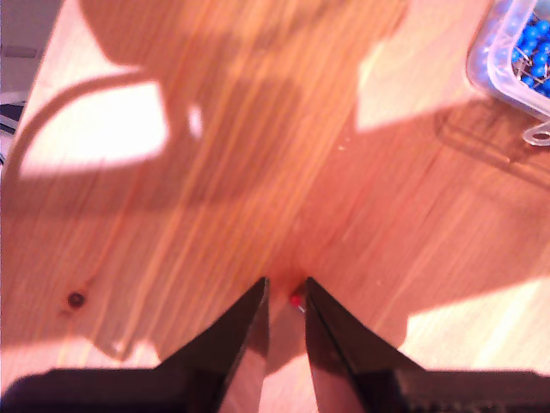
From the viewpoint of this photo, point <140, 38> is 11 cm away.
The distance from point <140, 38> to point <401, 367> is 11 cm.
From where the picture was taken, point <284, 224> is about 13 cm away.
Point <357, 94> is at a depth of 12 cm.
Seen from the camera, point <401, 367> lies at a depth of 8 cm.
